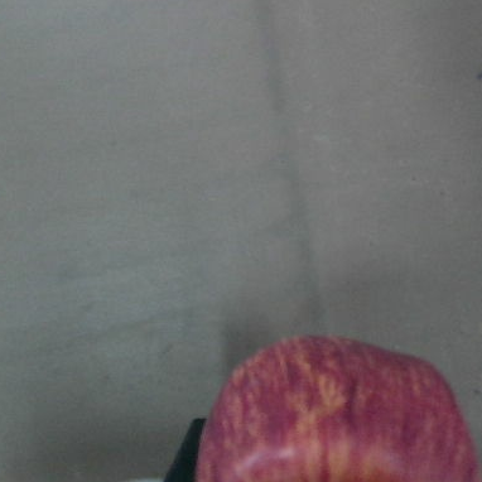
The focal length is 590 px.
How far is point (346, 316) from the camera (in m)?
0.18
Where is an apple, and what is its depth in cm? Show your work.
Position in the image: (337, 453)
Endpoints: (199, 449), (473, 449)
Span in the image = 473 - 199 = 274 px
Physical span ≈ 5.4 cm
Distance = focal length × physical span / span in the image = 590 × 5.4 / 274 = 11.6 cm
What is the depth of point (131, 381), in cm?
18.3
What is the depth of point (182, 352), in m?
0.18
